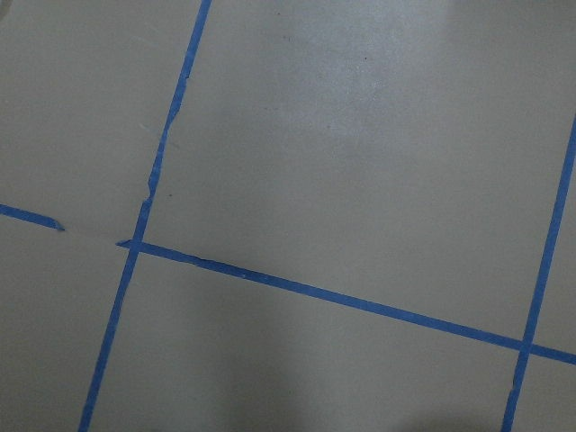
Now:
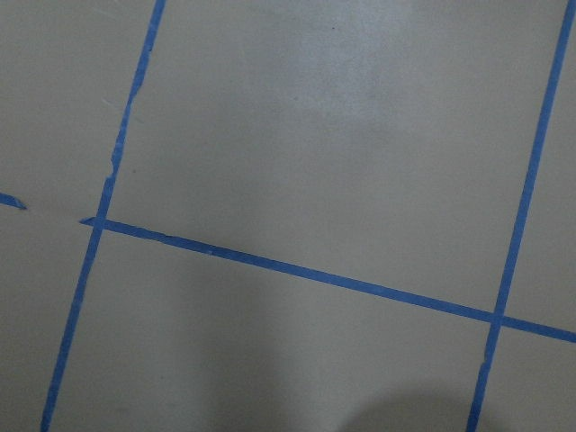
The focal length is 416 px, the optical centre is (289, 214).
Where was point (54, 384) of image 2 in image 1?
[88, 403]
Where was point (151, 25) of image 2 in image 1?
[189, 54]
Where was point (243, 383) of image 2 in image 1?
[273, 406]
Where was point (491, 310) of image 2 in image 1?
[520, 338]
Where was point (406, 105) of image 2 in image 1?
[436, 134]
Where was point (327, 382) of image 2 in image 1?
[356, 406]
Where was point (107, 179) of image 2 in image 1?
[144, 202]
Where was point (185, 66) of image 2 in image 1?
[221, 93]
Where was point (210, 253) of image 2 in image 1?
[242, 276]
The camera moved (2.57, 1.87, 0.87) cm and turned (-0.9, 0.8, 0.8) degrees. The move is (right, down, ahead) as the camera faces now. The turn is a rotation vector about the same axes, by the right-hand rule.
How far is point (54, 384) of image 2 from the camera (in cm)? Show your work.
Same point in image 1: (88, 403)
Lens distortion: small
With the camera's turn undone = (88, 403) rotated by (0.9, -0.8, -0.8) degrees = (85, 399)
Disparity in x = 85 - 54 = 31 px
Pixels from centre = 85 - 289 = -204 px
Depth = (focal length × move right - pixels from centre × move ahead) / disparity = (416 × 2.57 - (-204) × 0.87) / 31 = (1069.12 - (-177.48)) / 31 = 1246.6 / 31 = 40.2 cm
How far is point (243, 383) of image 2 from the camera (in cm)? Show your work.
Same point in image 1: (273, 406)
Lens distortion: small
With the camera's turn undone = (273, 406) rotated by (0.9, -0.8, -0.8) degrees = (270, 398)
Disparity in x = 270 - 243 = 27 px
Pixels from centre = 270 - 289 = -19 px
Depth = (focal length × move right - pixels from centre × move ahead) / disparity = (416 × 2.57 - (-19) × 0.87) / 27 = (1069.12 - (-16.53)) / 27 = 1085.65 / 27 = 40.2 cm
